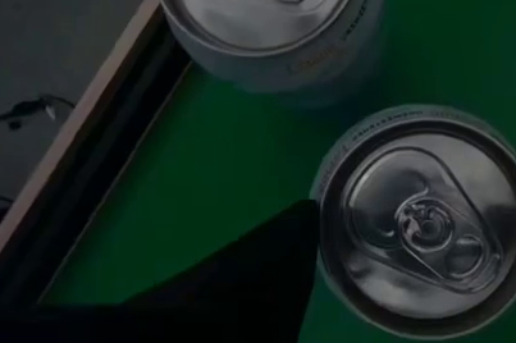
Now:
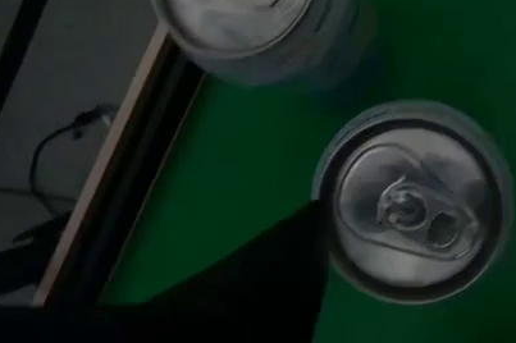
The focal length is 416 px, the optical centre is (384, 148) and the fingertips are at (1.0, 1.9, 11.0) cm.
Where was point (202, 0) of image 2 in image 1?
out of view
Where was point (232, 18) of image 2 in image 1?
[247, 10]
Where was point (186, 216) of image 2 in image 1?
[146, 229]
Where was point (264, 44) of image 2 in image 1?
[283, 45]
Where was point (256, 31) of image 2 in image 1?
[275, 29]
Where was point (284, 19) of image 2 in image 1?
[313, 19]
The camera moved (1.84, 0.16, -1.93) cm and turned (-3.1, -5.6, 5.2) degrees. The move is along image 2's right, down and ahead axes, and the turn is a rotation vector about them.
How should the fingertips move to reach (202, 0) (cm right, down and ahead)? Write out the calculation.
In image 1: out of view, so can't triangulate
Estimated depth ≈ 12.5 cm
Right of the camera = (x − centre x) × depth ÷ focal length = (202 − 384) × 12.5 ÷ 416 = -5.5 cm
Down from the camera = (y − centre y) × depth ÷ focal length = (0 − 148) × 12.5 ÷ 416 = -4.4 cm
From the fingertips = (right, down, depth) − fingertips = (-5.5, -4.4, 12.5) − (1.0, 1.9, 11.0) = (-6.5, -6.3, 1.5) cm
Is that point where the fingertips would close? no
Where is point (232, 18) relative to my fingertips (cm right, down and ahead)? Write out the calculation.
In image 1: (247, 10)
Lens distortion: small
Corrected for the turn = (247, 10) rotated by (3.1, 5.6, -5.2) degrees = (276, 0)
Parallax in x = 276 − 232 = 44 px
Pixels from centre = 276 − 384 = -108 px
Depth = (focal length × move right − pixels from centre × move ahead) ÷ parallax = (416 × 1.84 − (-108) × (-1.93)) ÷ 44 = (765.44 − 208.44) ÷ 44 = 557 ÷ 44 = 12.7 cm
Right of the camera = (x − centre x) × depth ÷ focal length = (232 − 384) × 12.7 ÷ 416 = -4.6 cm
Down from the camera = (y − centre y) × depth ÷ focal length = (18 − 148) × 12.7 ÷ 416 = -4.0 cm
From the fingertips = (right, down, depth) − fingertips = (-4.6, -4.0, 12.7) − (1.0, 1.9, 11.0) = (-5.6, -5.9, 1.7) cm
Is that point where the fingertips would close? no
